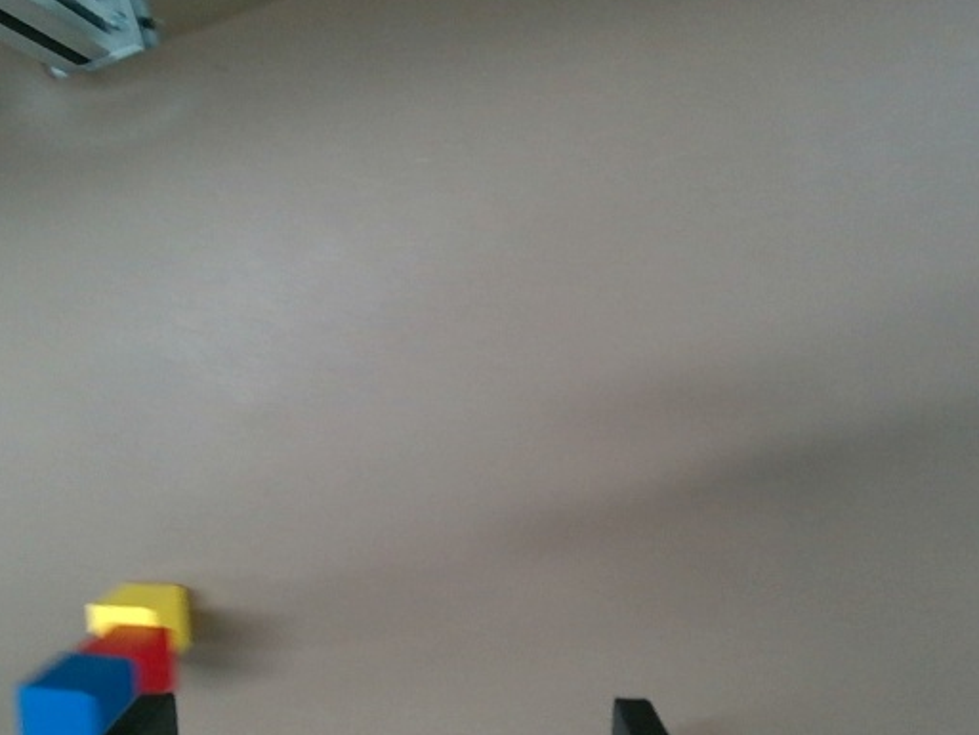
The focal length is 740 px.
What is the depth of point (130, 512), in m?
0.579
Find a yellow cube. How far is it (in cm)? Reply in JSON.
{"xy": [138, 602], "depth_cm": 55.5}
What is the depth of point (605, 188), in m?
0.495
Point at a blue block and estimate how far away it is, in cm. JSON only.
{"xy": [75, 697], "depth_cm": 45.0}
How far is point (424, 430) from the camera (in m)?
0.540
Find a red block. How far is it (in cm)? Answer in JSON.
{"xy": [138, 644], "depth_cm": 51.4}
